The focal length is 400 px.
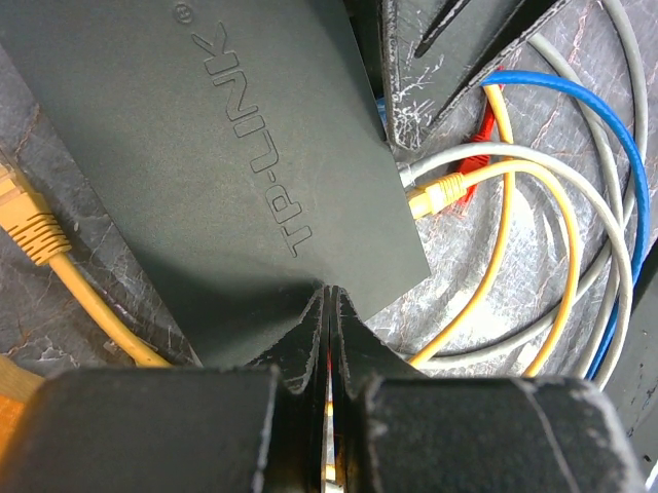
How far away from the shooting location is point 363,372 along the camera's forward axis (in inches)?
3.09

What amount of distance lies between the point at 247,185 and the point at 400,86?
0.063 m

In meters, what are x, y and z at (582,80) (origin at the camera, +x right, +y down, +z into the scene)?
(0.146, -0.099, 0.235)

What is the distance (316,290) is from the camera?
15.2 cm

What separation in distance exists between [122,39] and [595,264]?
0.283 m

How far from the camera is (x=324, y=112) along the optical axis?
5.60 inches

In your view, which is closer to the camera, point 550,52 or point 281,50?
point 281,50

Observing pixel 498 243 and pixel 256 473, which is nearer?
pixel 256 473

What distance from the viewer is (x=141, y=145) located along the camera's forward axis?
0.118 metres

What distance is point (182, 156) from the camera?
12.3 centimetres

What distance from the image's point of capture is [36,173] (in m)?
0.142

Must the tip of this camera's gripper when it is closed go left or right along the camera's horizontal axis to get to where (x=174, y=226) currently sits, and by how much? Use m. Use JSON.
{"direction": "left", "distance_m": 0.048}

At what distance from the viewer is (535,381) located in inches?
1.32

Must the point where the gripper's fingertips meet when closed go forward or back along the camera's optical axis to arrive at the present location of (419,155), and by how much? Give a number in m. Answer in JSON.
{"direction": "forward", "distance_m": 0.051}

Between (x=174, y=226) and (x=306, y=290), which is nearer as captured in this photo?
(x=174, y=226)

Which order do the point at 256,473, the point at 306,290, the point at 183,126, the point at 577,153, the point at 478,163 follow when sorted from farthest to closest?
the point at 577,153
the point at 478,163
the point at 306,290
the point at 183,126
the point at 256,473

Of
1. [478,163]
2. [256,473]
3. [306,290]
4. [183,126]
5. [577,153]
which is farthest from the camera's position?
[577,153]

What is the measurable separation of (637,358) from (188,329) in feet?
1.054

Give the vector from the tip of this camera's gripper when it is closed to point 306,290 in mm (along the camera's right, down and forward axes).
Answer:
(-9, -3, 1)

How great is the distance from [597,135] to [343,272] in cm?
19.8

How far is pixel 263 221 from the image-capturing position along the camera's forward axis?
0.139m

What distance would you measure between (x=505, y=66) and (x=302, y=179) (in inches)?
5.58

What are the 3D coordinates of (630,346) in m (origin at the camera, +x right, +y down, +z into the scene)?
(0.215, 0.072, 0.290)

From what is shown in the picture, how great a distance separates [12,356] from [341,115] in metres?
0.150

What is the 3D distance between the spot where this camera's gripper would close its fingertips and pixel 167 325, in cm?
7.2

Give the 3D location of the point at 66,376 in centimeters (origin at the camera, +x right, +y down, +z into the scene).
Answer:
(-2.3, 1.1, 3.4)

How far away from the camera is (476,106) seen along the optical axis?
20.9cm
